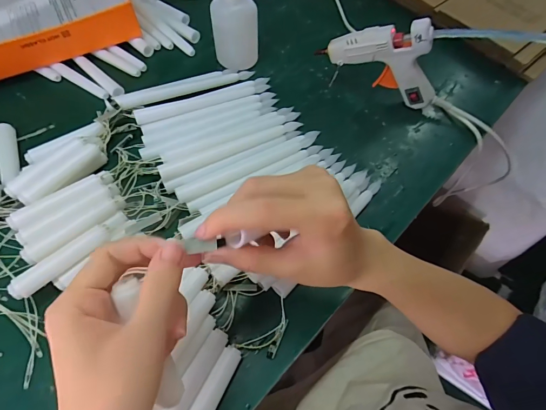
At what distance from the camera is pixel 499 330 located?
0.282 m

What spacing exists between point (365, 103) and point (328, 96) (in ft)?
0.156

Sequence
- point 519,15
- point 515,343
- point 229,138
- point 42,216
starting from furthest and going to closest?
point 519,15, point 229,138, point 42,216, point 515,343

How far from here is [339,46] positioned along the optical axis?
403 mm

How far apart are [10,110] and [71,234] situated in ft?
0.726

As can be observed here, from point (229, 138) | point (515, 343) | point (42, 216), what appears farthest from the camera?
point (229, 138)

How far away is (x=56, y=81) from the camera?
44.7cm

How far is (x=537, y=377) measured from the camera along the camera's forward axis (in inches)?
10.38

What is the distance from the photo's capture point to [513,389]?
272mm

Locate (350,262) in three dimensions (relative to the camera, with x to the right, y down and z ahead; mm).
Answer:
(47, 35, 208)

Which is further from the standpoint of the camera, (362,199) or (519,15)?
(519,15)

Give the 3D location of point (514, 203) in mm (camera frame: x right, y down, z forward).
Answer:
(551, -4, 774)

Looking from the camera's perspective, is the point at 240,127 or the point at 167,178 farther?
the point at 240,127

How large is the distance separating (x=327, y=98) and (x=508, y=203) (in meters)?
0.601

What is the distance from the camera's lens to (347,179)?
1.232ft

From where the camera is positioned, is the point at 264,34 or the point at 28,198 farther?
the point at 264,34

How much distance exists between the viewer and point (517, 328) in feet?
0.923

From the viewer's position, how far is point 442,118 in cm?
43.1

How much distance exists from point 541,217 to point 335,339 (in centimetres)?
56.5

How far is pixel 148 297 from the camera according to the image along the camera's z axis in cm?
17.1

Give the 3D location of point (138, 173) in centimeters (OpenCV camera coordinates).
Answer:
(-15.0, -3.5, 37.8)

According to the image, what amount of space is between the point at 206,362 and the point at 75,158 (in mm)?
247

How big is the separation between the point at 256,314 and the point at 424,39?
332mm
